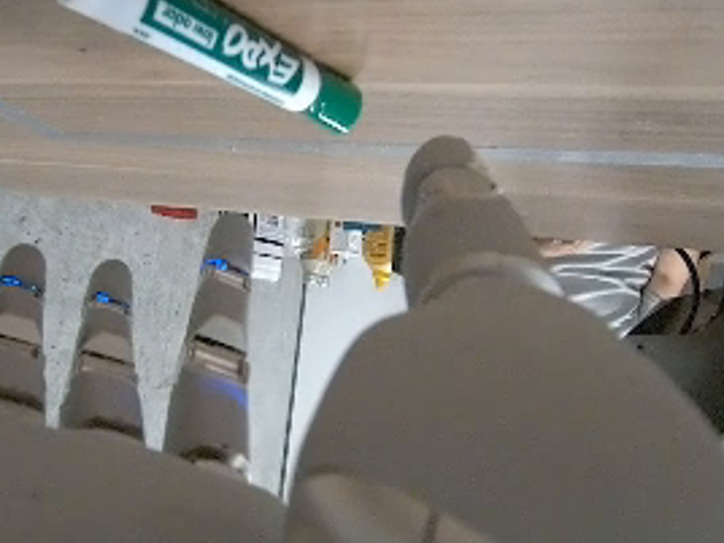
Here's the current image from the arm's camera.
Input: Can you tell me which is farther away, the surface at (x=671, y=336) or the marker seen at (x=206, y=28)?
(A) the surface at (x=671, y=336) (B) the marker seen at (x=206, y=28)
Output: A
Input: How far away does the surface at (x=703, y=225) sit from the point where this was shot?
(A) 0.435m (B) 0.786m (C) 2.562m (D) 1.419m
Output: A
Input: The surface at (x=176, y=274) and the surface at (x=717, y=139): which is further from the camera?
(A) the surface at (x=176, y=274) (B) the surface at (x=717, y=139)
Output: A
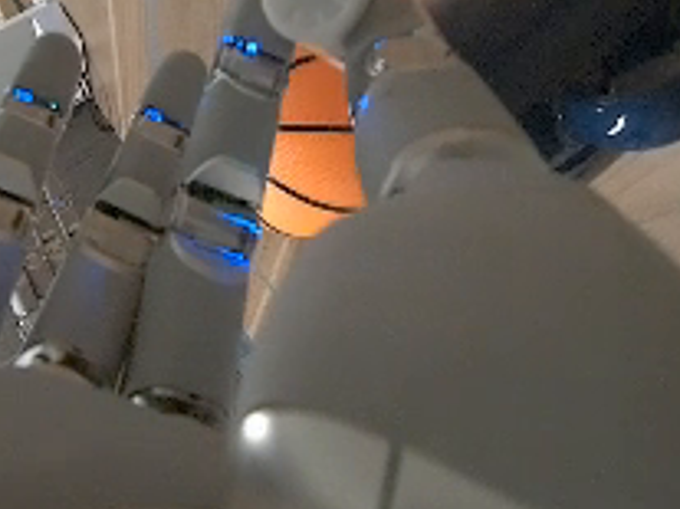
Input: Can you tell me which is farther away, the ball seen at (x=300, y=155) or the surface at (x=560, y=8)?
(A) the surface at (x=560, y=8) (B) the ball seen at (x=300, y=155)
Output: B
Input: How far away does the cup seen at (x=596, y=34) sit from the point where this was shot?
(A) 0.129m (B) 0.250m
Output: B
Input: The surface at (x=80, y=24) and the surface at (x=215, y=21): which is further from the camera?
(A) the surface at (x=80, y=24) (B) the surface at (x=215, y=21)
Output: A
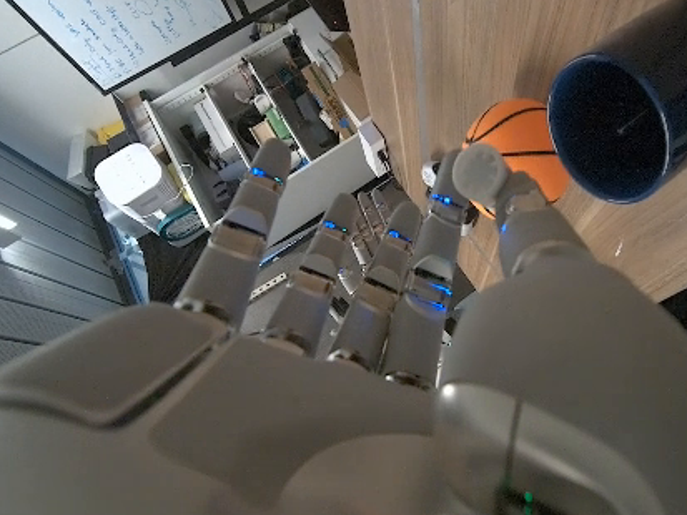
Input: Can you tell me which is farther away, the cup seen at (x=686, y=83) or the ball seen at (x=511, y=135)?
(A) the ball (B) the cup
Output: A
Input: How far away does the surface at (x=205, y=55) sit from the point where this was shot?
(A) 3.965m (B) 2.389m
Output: B
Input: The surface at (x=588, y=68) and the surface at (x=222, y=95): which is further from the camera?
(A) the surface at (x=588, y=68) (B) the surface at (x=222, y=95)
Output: B
